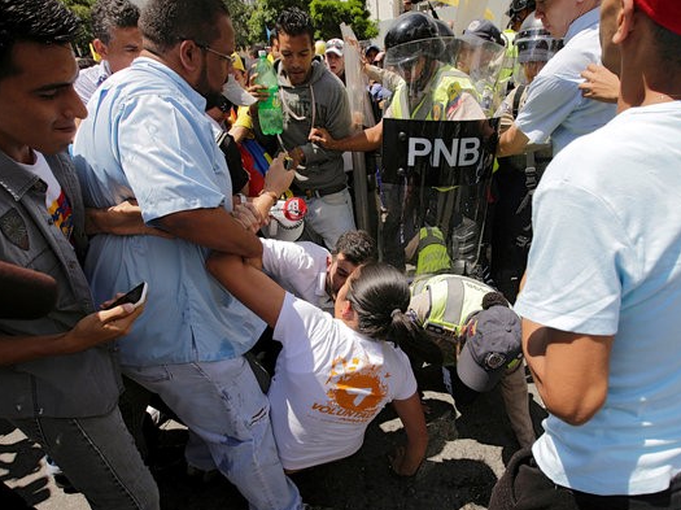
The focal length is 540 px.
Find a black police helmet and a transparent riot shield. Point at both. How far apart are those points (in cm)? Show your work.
Black police helmet: pixel (415, 33), depth ~ 274.3 cm
Transparent riot shield: pixel (433, 165), depth ~ 207.7 cm
Difference in the image plane ~ 79.2 cm
Depth difference = 274.3 - 207.7 = 66.6 cm
Straight-line distance = sqrt(difference in the image plane**2 + depth difference**2) = sqrt(79.2**2 + 66.6**2) = 103.5 cm
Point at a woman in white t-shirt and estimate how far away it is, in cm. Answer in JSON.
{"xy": [336, 364], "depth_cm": 162.3}
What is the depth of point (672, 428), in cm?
103.1
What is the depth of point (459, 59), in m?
2.170
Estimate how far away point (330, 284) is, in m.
2.053
